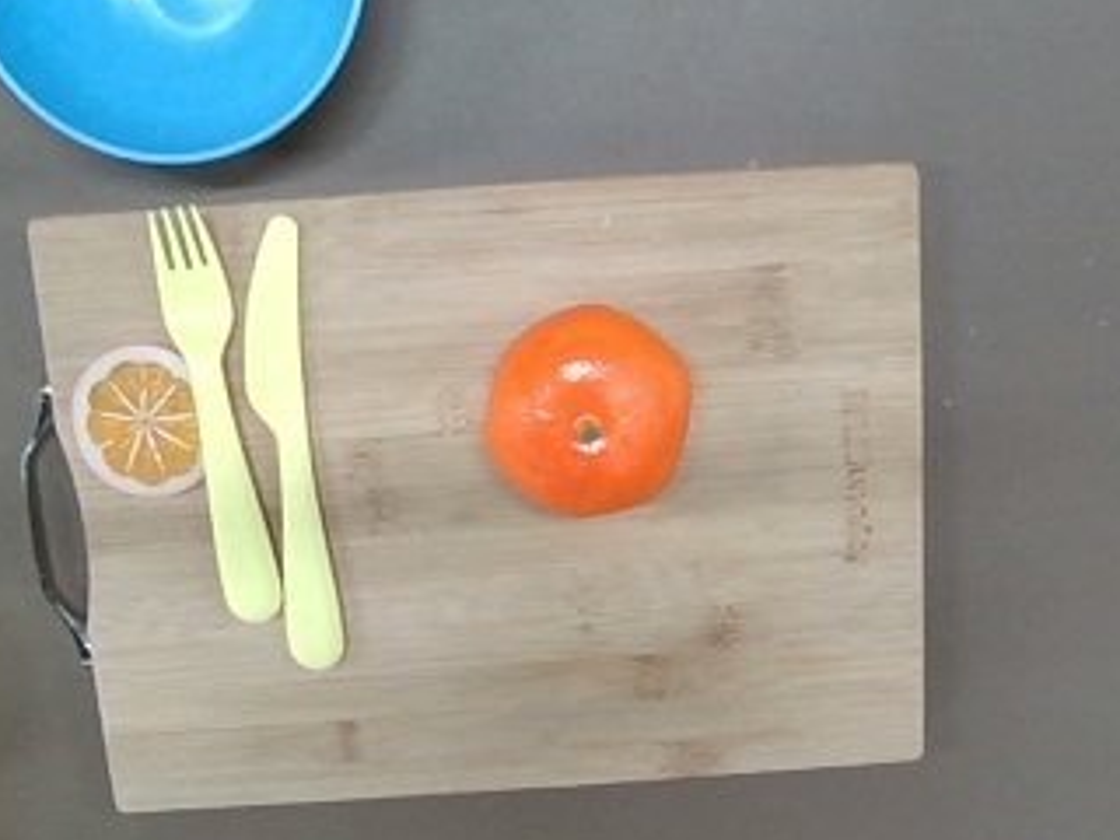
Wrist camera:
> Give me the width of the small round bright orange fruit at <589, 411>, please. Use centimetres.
6.7 centimetres.
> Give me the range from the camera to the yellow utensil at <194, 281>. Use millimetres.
497 millimetres.
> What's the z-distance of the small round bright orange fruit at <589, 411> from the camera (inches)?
18.2 inches.
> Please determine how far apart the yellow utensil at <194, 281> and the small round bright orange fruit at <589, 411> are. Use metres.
0.157 metres.
